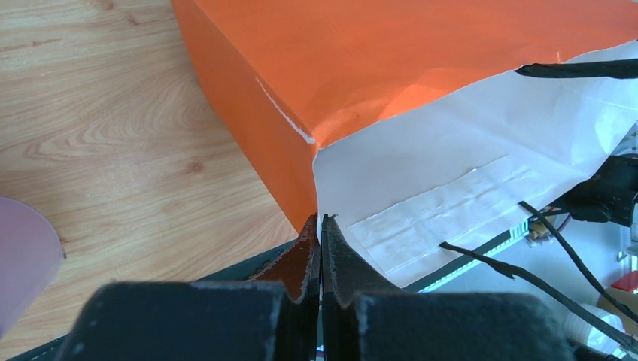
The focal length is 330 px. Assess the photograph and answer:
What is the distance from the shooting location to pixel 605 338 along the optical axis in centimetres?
60.9

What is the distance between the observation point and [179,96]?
0.314 m

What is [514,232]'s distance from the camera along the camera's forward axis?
54.6 centimetres

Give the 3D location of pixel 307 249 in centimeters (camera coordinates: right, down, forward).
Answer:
(-0.5, 2.0, 10.1)

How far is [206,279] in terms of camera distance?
35.3 centimetres

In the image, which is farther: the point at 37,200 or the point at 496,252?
the point at 496,252

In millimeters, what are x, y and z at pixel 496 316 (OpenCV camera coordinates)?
(17, 13, 32)

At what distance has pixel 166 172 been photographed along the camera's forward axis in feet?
1.048

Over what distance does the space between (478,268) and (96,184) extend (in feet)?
1.741

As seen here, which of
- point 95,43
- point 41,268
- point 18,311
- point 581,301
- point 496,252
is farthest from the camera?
point 581,301

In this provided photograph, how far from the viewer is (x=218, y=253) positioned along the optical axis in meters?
0.353

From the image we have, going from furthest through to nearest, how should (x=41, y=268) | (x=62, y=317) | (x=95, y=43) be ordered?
(x=62, y=317)
(x=95, y=43)
(x=41, y=268)

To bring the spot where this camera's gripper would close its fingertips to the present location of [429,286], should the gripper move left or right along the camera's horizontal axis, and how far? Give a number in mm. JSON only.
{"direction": "right", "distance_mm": 158}

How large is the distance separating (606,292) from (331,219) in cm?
82.9

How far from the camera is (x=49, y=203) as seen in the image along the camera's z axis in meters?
0.285

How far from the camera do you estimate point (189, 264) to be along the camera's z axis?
13.47 inches

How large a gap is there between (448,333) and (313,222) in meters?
0.099

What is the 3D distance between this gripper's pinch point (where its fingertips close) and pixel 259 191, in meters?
0.224

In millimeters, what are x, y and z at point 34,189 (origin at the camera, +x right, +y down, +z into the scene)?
(-252, 5, 279)

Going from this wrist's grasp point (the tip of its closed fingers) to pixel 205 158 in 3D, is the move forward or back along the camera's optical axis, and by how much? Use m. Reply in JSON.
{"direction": "forward", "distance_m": 0.183}

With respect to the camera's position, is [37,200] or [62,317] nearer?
[37,200]

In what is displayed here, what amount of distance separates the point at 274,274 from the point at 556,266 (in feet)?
2.329

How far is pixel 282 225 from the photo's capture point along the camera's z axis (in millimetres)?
378

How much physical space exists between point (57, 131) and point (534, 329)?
35.9cm

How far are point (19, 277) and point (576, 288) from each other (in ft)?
2.805

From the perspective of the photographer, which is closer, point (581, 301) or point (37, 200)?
point (37, 200)

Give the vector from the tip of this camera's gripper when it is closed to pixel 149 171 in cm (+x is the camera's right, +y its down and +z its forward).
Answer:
(-16.9, -3.0, 16.4)
